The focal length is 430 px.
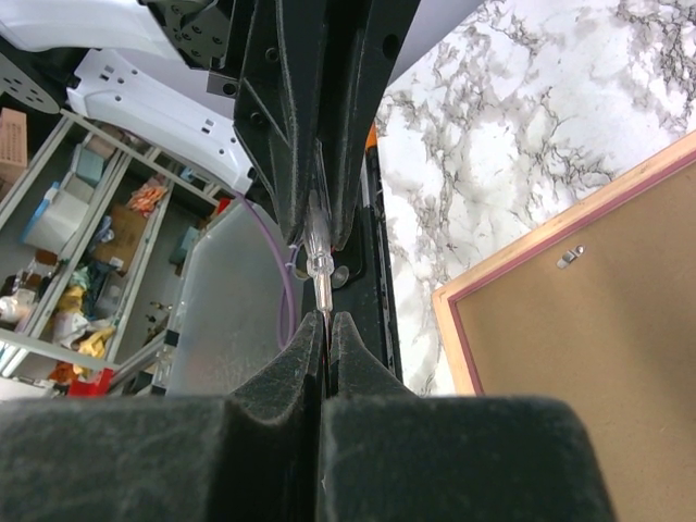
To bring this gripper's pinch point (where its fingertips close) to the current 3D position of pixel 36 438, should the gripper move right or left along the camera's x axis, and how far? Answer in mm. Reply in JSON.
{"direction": "left", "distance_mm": 18}

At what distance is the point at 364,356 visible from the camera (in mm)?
100

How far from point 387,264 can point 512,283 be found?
16.6 centimetres

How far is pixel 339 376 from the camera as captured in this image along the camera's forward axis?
0.287 feet

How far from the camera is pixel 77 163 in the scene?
2.441 m

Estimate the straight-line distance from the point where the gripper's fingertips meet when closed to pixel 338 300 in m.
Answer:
0.360

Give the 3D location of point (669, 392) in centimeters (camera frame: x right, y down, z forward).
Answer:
(17.8, 7.2, 23.6)

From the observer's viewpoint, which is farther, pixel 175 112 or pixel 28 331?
pixel 28 331

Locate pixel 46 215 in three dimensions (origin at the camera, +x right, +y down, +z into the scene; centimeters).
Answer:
(-159.0, -25.1, 219.5)

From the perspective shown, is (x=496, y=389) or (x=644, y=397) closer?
(x=644, y=397)

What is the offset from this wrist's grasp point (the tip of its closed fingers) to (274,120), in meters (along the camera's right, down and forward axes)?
(-0.025, -0.078, 0.023)

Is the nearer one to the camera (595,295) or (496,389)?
(595,295)

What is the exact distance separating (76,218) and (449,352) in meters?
2.532

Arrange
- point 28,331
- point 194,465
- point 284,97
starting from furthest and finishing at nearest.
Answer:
point 28,331 > point 284,97 > point 194,465

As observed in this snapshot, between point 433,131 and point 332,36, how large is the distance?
1.273 ft

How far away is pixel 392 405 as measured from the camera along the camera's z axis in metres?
0.034

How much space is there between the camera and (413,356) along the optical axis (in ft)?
1.288

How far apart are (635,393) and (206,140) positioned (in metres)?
0.429

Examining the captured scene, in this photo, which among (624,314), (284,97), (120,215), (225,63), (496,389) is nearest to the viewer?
(284,97)

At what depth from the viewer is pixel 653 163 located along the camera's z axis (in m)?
0.290

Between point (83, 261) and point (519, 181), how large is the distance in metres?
2.401

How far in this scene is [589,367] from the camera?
0.272 m

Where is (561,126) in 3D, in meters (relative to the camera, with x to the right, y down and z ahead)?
(0.193, -0.126, 0.388)

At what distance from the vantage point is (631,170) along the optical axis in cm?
29.9

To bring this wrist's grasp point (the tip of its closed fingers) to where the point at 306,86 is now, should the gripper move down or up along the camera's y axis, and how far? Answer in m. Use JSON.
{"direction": "up", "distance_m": 0.084}

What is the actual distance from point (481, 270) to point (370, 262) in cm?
16.4

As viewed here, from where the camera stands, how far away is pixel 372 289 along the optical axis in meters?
0.471
